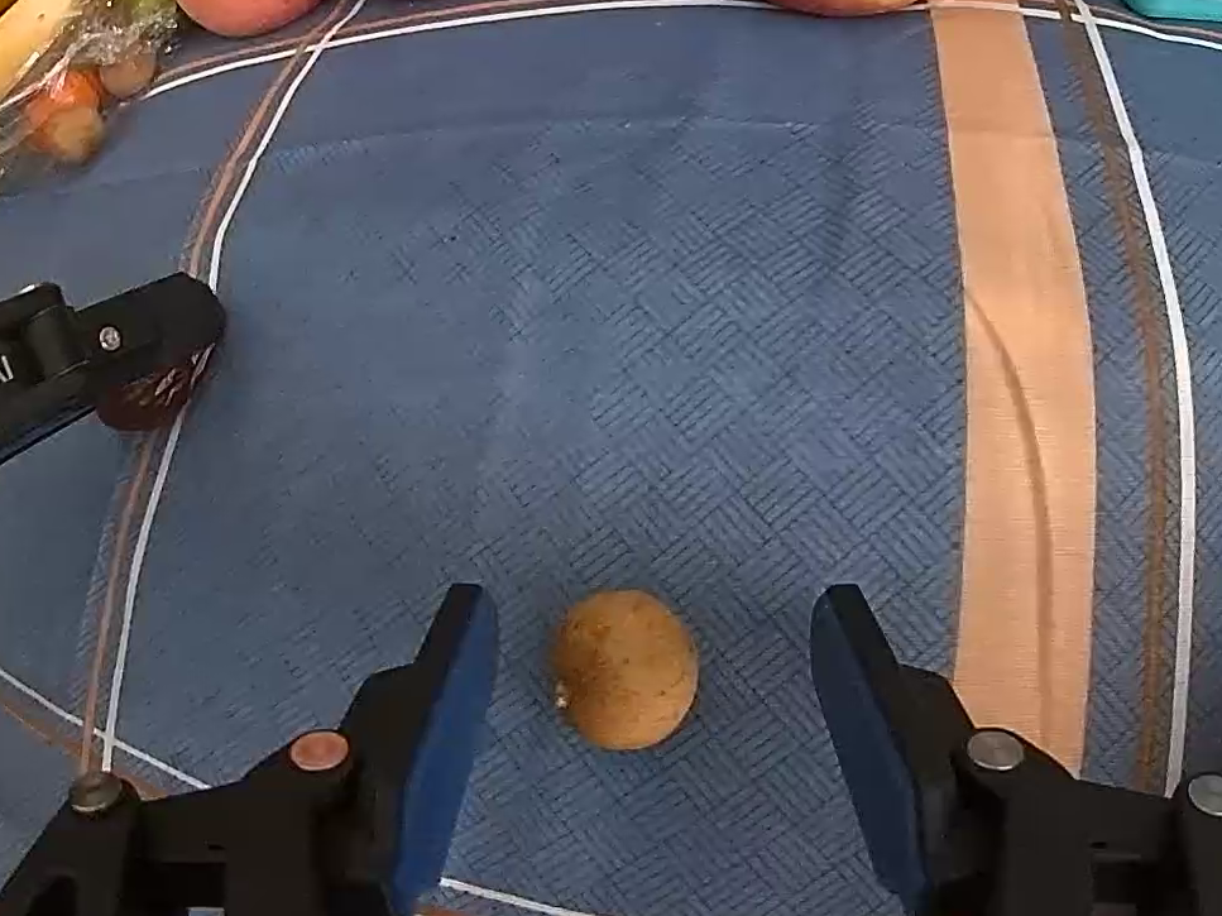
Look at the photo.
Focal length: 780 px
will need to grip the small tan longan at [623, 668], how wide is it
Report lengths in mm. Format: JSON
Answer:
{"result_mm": 24}
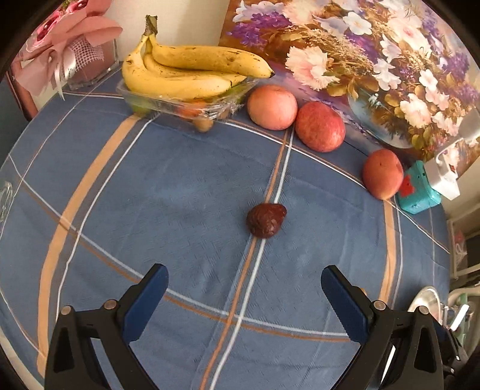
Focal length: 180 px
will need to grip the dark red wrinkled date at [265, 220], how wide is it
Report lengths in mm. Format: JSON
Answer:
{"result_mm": 37}
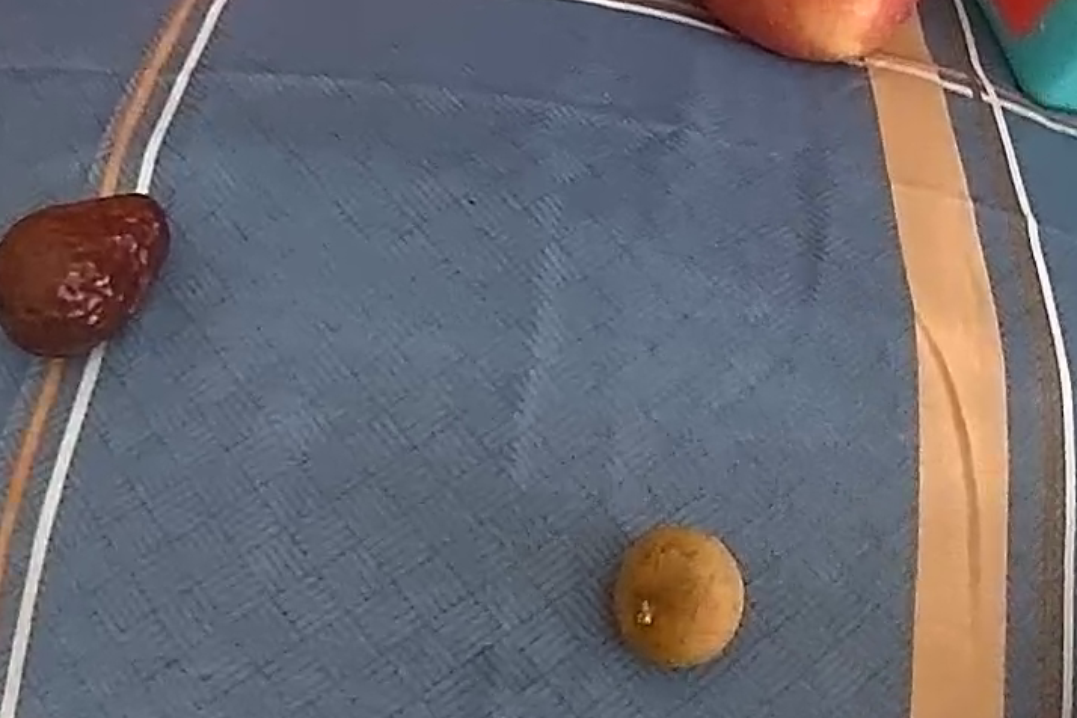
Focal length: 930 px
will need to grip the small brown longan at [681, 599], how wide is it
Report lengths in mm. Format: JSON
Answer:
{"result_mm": 26}
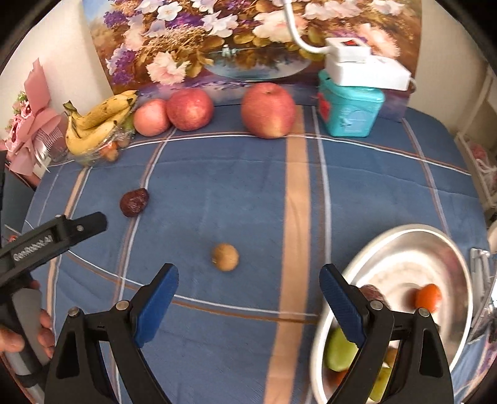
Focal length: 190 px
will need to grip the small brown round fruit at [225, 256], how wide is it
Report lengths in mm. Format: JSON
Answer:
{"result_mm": 27}
